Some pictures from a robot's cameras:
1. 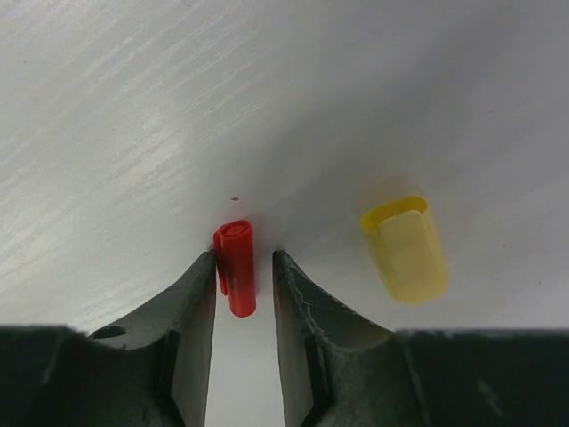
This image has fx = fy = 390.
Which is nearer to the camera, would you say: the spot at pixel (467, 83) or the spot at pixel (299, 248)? the spot at pixel (467, 83)
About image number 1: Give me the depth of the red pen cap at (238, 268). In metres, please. ~0.14 m
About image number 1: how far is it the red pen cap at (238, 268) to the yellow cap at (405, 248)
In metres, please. ~0.06 m
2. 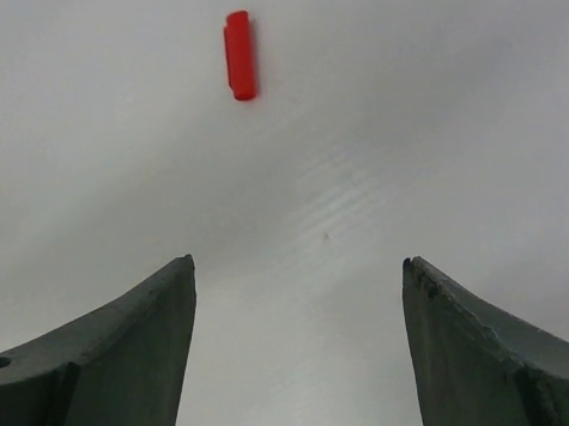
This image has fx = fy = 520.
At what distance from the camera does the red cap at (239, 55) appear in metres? ~0.25 m
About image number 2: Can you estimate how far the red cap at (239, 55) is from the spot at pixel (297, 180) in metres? ~0.07 m
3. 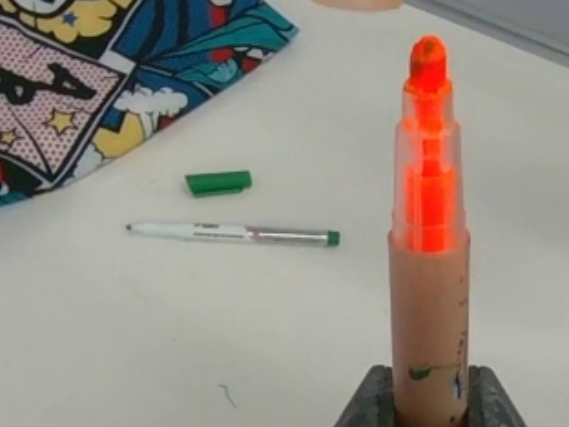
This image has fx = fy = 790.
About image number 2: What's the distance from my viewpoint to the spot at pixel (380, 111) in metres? ~0.23 m
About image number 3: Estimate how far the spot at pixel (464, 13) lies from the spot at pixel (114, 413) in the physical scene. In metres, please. ~0.45 m
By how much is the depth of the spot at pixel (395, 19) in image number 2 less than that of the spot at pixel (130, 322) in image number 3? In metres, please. 0.25 m
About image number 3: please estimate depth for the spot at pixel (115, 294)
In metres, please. ~0.49 m
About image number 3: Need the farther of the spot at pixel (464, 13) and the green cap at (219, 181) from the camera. the spot at pixel (464, 13)
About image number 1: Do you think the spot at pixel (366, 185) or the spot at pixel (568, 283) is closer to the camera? the spot at pixel (366, 185)
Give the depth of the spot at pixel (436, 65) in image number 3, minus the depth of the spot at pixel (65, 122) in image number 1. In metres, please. -0.02 m
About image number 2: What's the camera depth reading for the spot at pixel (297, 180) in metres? ~0.24 m
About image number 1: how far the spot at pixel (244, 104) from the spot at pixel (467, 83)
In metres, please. ~0.07 m
